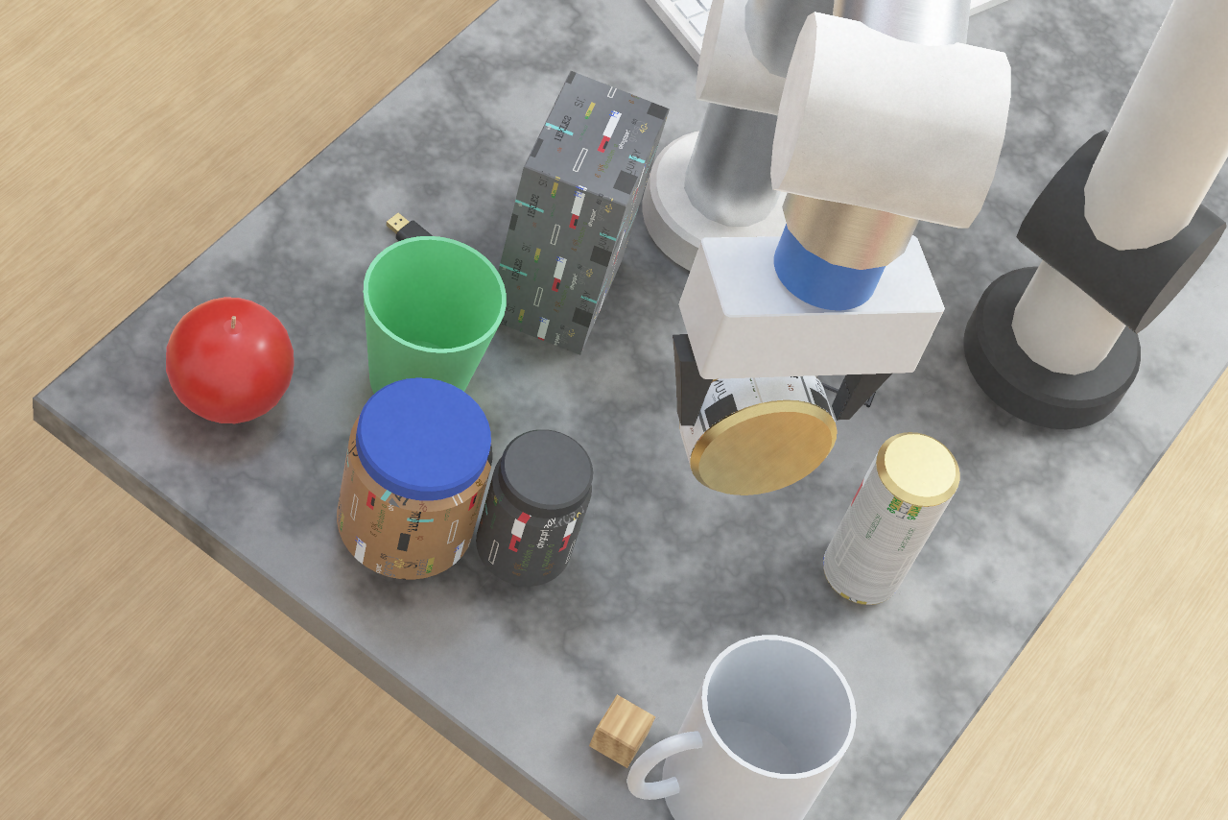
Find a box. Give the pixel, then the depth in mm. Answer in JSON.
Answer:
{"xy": [577, 209], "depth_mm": 1462}

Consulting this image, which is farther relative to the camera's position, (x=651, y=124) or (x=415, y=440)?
(x=651, y=124)

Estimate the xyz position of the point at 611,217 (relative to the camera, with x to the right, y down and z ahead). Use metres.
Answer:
(-0.002, -0.121, 1.457)

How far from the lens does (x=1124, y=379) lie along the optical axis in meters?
1.612

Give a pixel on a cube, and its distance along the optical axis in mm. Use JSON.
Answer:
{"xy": [622, 731], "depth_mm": 1399}

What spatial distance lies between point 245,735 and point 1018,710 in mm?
771

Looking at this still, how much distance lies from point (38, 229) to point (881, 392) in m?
1.154

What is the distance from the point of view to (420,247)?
1490 mm

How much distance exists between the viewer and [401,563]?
1436mm

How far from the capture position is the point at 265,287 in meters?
1.562

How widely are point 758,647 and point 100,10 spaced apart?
1.535m

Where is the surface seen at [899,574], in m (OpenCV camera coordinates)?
(0.182, 0.105, 1.482)

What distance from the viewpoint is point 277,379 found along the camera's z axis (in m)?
1.461

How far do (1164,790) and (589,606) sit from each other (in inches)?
41.22

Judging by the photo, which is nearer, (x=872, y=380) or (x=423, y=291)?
(x=872, y=380)

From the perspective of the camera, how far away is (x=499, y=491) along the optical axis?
4.631 ft

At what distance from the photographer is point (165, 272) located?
7.987 feet

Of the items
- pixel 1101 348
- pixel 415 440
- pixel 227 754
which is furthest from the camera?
pixel 227 754

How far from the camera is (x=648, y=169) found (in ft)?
4.983
